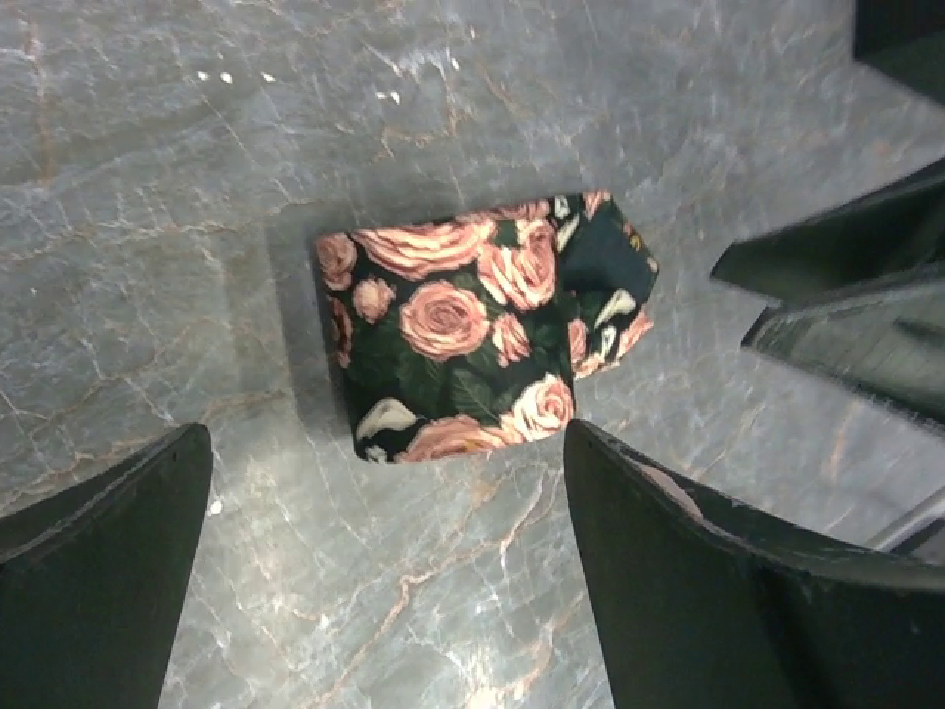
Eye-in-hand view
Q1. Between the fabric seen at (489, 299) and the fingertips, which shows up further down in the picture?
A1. the fingertips

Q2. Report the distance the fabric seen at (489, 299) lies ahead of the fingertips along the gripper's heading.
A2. ~5 centimeters

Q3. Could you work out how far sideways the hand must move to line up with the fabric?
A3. 3 centimeters to the right

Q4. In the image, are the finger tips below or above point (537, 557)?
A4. above

